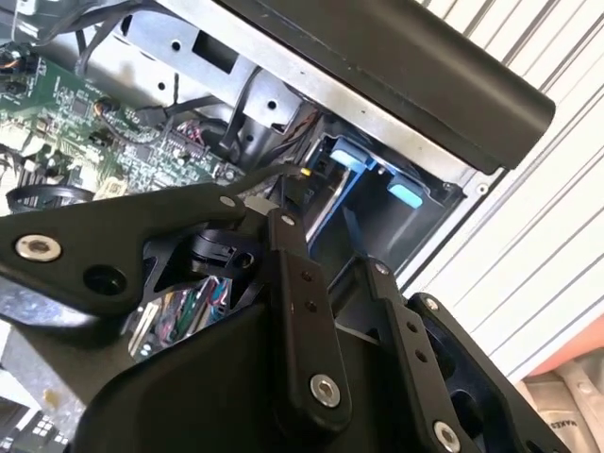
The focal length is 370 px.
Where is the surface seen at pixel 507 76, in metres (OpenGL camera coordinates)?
(0.080, 0.058, -0.144)

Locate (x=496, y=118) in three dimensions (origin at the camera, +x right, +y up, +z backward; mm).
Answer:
(77, 42, -145)

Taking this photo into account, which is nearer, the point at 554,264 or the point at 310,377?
the point at 310,377

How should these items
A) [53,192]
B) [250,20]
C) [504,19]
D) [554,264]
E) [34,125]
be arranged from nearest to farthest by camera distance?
[250,20] < [53,192] < [504,19] < [34,125] < [554,264]

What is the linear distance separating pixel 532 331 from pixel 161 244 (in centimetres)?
43.6

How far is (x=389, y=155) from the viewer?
6.72 inches

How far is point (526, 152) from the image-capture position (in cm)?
14.9

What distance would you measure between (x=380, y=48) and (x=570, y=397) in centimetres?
61.8

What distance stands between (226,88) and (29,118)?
0.205 meters

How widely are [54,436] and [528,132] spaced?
0.440m

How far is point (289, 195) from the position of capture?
140 millimetres

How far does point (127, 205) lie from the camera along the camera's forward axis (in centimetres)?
8.6

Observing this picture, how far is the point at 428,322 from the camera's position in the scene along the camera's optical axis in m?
0.107

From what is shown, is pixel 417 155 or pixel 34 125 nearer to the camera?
pixel 417 155

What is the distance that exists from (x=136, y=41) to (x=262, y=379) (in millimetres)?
207

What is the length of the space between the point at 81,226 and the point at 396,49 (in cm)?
12.0

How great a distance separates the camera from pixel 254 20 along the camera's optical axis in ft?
0.445

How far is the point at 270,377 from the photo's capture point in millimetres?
70

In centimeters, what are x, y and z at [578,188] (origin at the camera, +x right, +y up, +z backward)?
(24.5, 3.3, -32.7)

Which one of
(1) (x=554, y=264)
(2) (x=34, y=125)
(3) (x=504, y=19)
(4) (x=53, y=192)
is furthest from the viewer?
(1) (x=554, y=264)

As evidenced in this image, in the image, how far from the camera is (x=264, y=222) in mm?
116

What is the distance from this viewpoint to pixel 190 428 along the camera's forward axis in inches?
2.18

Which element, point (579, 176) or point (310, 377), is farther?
point (579, 176)
